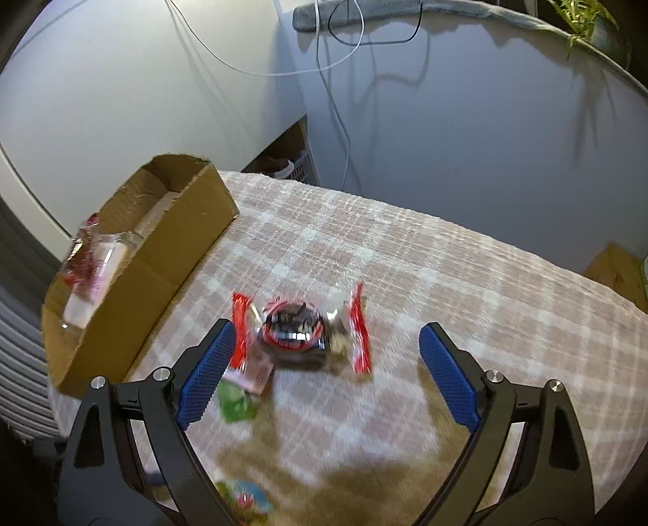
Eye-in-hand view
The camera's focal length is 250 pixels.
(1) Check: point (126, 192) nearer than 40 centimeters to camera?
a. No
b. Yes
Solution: b.
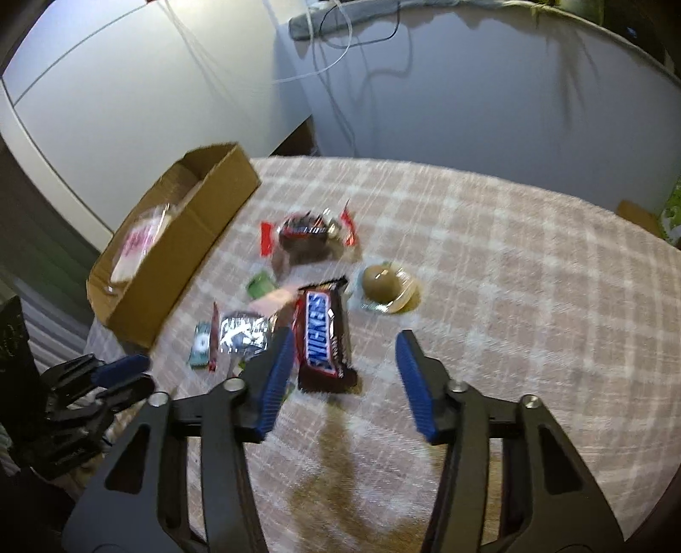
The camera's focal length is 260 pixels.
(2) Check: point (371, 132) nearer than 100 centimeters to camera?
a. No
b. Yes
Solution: b.
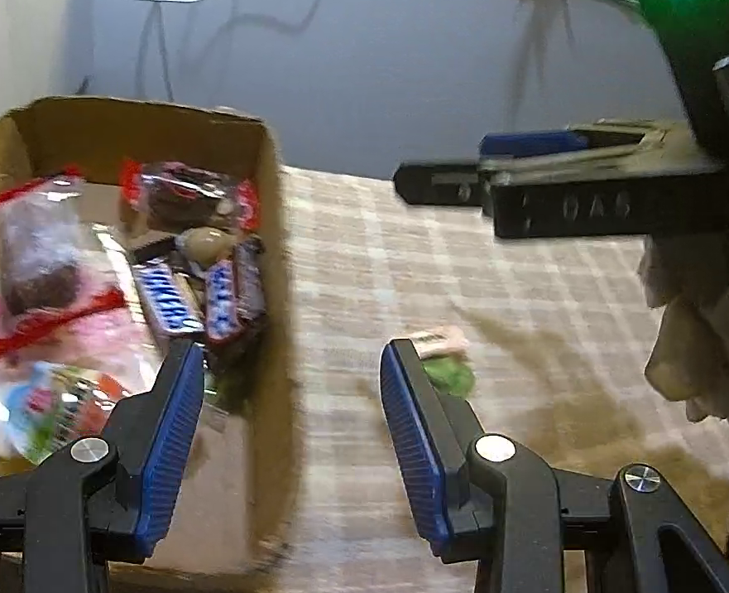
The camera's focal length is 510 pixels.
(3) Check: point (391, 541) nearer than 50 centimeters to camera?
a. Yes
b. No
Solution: a.
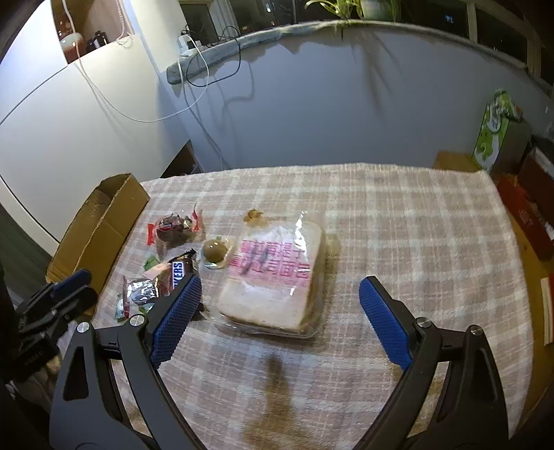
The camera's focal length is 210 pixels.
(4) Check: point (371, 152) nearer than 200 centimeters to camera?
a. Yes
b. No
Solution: a.
